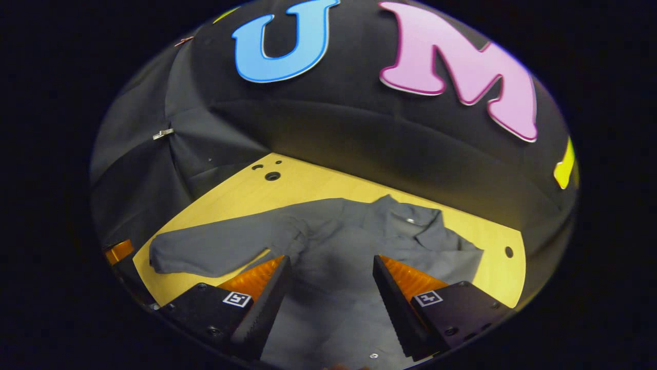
Input: The spot at pixel (290, 104) — depth? Tell me briefly.
Output: 36.5 centimetres, roughly.
Input: closest to cam between the spot at pixel (432, 145) and the spot at pixel (364, 196)? Tell me briefly.
Output: The spot at pixel (432, 145) is closest.
Input: Would you say the spot at pixel (373, 151) sits under 60 centimetres away from the camera? Reply YES or NO.
Output: YES
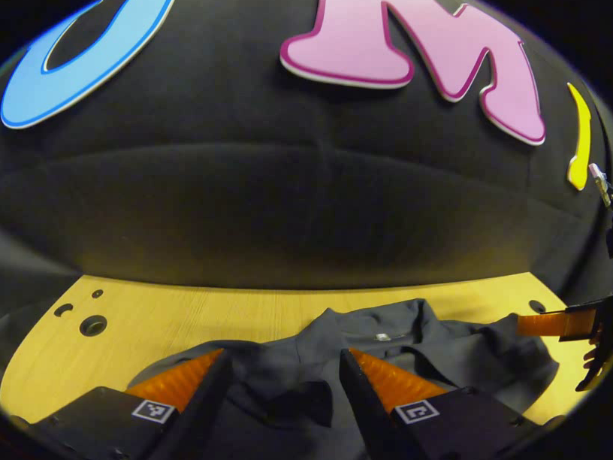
Input: The spot at pixel (307, 285) — depth? Tell me briefly.
Output: 35.0 centimetres, roughly.
Input: closest to cam between the spot at pixel (198, 276) and the spot at pixel (179, 115)? Tell me briefly.
Output: The spot at pixel (179, 115) is closest.
Input: Would you say the spot at pixel (161, 89) sits under 10 centimetres away from the camera? Reply YES or NO.
Output: NO
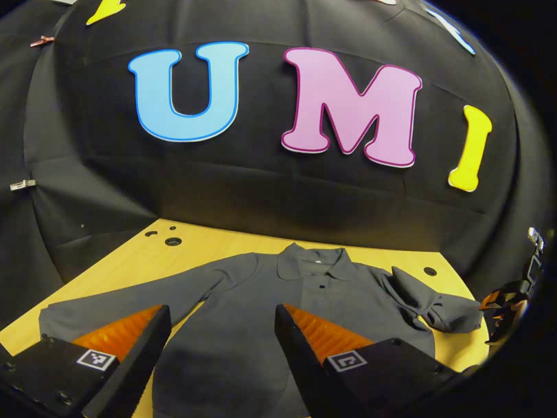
Input: The spot at pixel (301, 212) — depth? Tell me briefly.
Output: 63.8 centimetres, roughly.
Input: closest to cam between the spot at pixel (276, 153) and the spot at pixel (243, 93)? Tell me briefly.
Output: The spot at pixel (243, 93) is closest.
Input: Would you say the spot at pixel (306, 177) sits under 30 centimetres away from the camera? Reply YES or NO.
Output: NO
